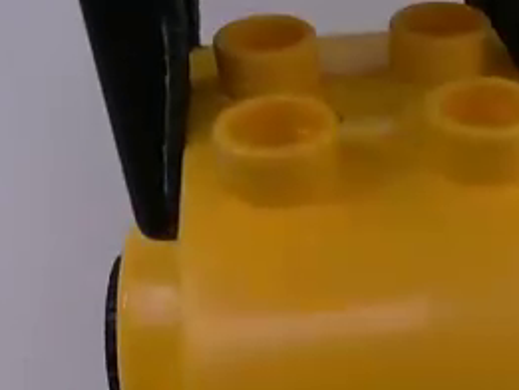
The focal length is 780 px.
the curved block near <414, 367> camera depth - 52 mm
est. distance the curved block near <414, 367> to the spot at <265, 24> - 40 mm
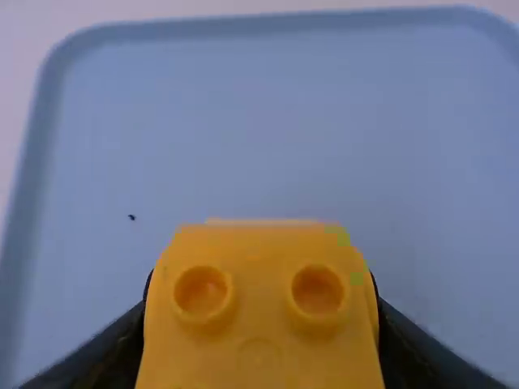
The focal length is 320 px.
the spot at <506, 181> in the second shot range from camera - 156 mm
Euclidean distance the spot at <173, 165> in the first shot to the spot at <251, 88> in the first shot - 10 mm
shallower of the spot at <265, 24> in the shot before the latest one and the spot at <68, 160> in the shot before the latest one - The spot at <265, 24> in the shot before the latest one
